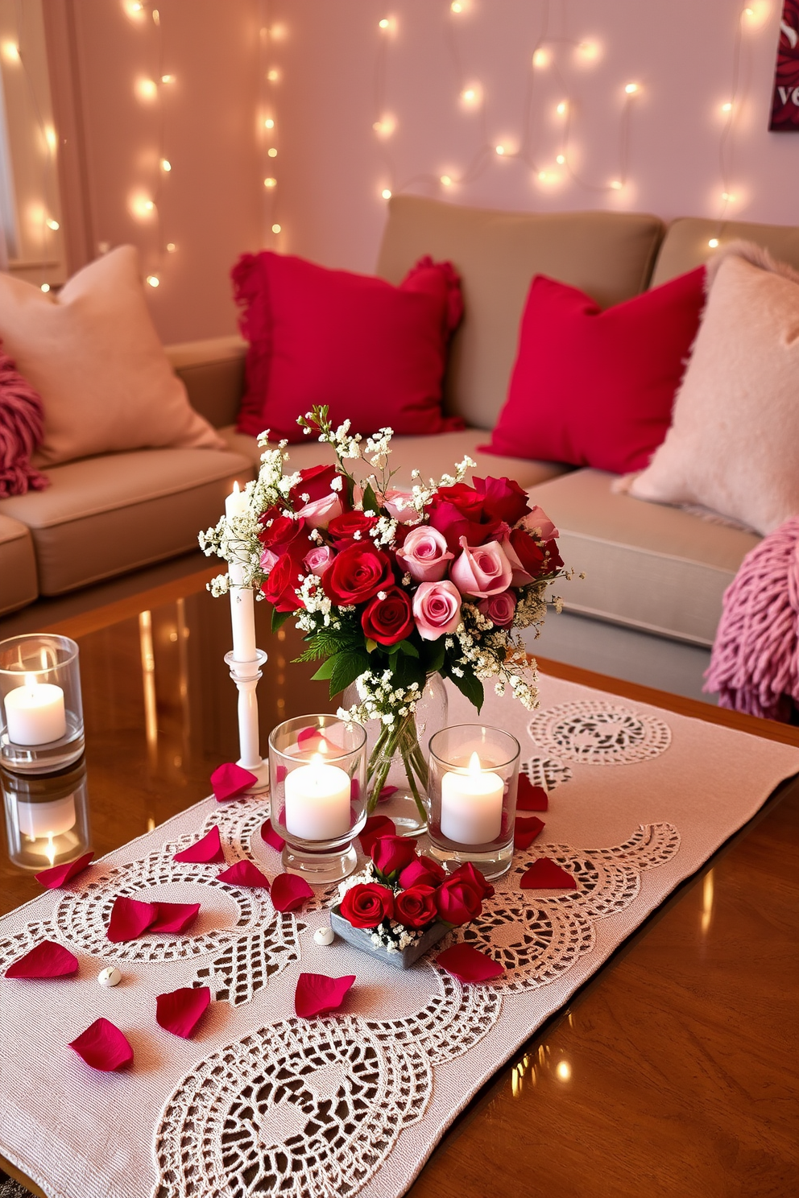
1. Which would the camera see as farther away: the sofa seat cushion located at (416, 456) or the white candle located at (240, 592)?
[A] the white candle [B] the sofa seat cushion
B
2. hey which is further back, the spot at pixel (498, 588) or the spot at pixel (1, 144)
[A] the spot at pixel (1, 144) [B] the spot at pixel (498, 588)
A
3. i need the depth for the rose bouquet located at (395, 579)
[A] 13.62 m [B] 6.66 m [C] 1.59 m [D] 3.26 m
C
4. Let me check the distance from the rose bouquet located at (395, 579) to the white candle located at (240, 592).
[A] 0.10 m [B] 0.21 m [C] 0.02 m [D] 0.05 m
B
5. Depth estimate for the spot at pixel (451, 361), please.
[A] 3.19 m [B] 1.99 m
A
